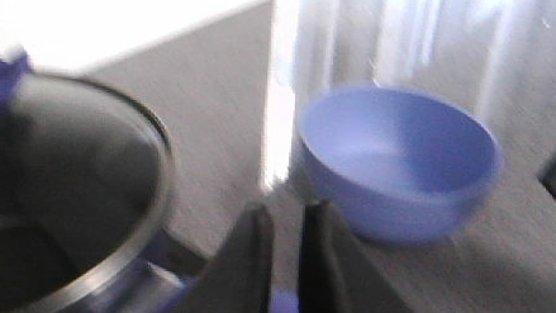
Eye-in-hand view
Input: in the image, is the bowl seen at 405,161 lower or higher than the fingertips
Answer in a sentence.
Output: The bowl seen at 405,161 is higher in the image.
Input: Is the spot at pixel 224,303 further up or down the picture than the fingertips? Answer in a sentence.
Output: In the picture, the spot at pixel 224,303 appears further down.
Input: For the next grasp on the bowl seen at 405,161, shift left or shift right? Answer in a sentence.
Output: To bring the tool in line with the bowl seen at 405,161, nudge it right.
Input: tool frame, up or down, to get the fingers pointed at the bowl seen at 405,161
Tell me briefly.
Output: Go down.
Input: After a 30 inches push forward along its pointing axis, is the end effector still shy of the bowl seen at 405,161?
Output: no
